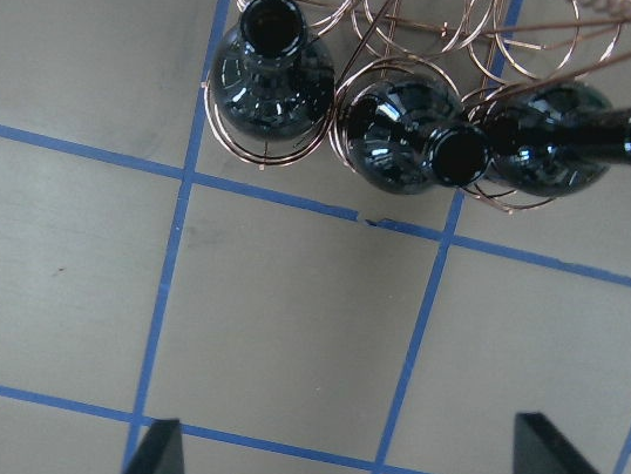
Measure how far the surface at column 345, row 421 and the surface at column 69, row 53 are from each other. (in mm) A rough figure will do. 412 millimetres
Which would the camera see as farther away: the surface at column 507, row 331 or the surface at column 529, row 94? the surface at column 507, row 331
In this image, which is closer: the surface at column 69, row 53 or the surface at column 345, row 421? the surface at column 69, row 53
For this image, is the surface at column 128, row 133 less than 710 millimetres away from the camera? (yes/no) yes
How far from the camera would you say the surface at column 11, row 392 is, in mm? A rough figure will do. 506 millimetres
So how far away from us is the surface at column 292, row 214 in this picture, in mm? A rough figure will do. 481 millimetres
